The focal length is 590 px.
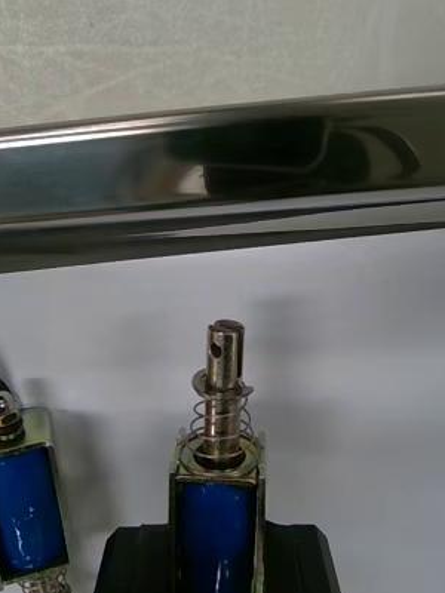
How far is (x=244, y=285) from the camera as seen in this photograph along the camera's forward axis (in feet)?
0.357

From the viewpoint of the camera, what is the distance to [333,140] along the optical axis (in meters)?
0.072

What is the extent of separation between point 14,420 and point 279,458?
0.174ft

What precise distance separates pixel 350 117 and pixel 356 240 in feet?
0.123

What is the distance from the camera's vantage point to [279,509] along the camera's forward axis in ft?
0.413

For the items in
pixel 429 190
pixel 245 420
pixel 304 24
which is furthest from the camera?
pixel 245 420

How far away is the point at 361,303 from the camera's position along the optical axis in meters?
0.110

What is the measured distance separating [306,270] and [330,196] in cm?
3.4

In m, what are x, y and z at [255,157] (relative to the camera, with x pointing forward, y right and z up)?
(0.073, 0.004, 0.018)

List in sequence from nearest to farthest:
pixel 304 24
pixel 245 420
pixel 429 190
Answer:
pixel 429 190
pixel 304 24
pixel 245 420

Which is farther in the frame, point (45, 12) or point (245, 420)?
point (245, 420)

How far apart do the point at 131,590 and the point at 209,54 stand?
0.086 metres

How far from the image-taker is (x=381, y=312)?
0.110m

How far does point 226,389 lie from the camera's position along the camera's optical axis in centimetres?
9.0

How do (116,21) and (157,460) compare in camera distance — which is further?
(157,460)

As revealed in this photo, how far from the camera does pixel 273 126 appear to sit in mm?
72

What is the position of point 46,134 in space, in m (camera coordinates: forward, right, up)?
(0.073, -0.022, 0.021)

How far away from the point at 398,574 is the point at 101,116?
11.5 cm

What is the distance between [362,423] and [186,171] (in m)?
0.069

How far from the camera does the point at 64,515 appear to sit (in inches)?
4.48

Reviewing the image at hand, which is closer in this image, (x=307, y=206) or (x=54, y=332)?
(x=307, y=206)

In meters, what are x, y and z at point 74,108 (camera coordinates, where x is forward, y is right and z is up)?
(0.100, -0.026, 0.033)

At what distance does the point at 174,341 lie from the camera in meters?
0.113
